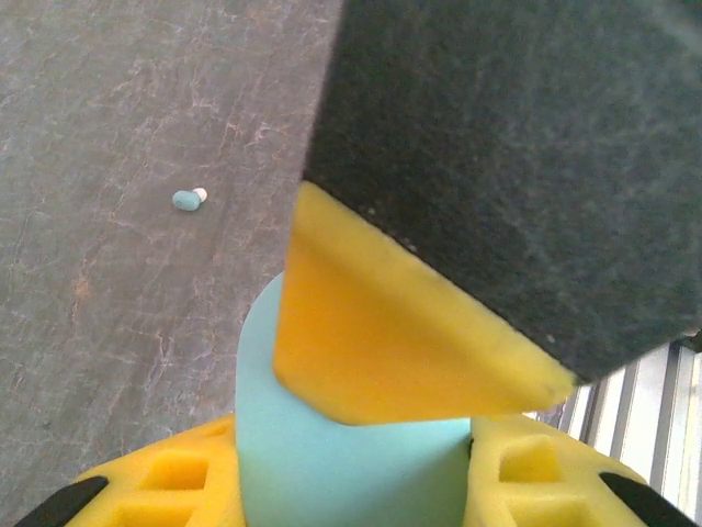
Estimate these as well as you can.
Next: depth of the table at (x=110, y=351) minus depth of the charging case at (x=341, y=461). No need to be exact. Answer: 23cm
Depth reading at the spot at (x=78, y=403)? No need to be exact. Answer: 29cm
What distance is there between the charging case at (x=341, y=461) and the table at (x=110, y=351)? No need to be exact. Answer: 29cm
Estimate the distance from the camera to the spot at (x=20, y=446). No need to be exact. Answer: 27cm
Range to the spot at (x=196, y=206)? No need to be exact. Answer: 36cm
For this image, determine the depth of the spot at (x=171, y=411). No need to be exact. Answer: 29cm
